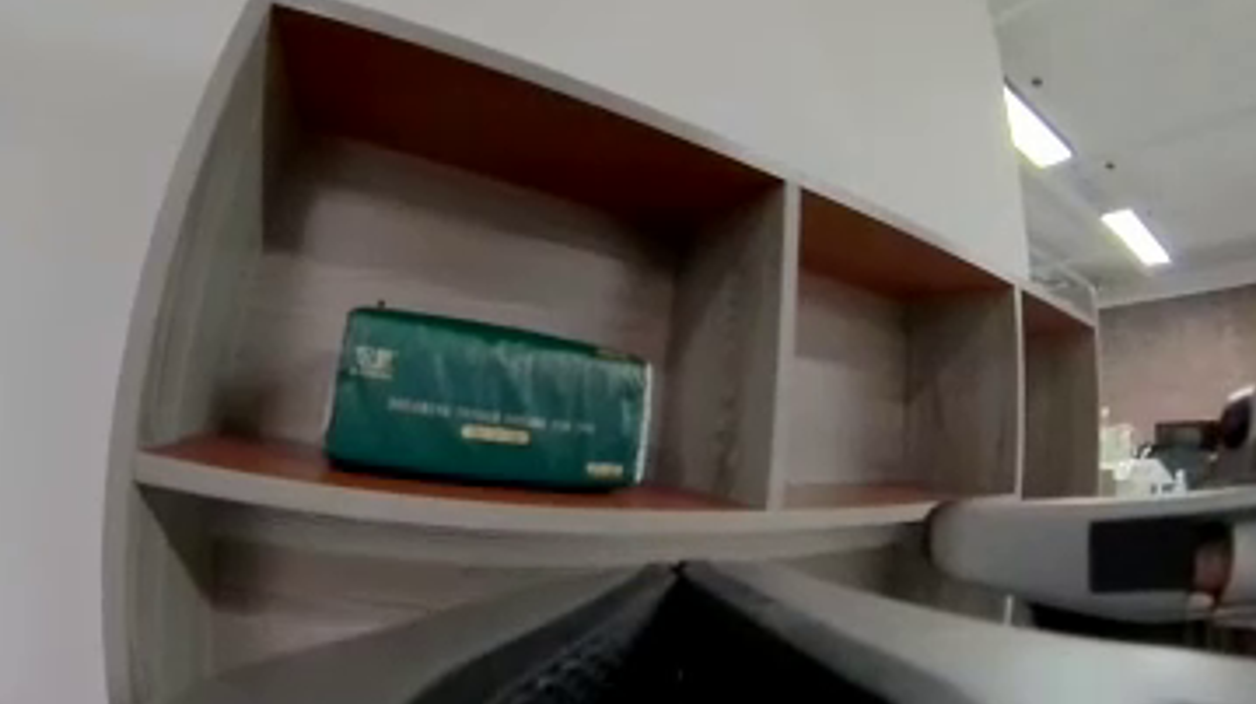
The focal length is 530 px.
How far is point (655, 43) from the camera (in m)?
0.452
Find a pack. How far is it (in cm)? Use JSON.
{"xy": [488, 404], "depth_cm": 24.4}
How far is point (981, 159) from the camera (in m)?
0.738
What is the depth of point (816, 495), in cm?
37.2
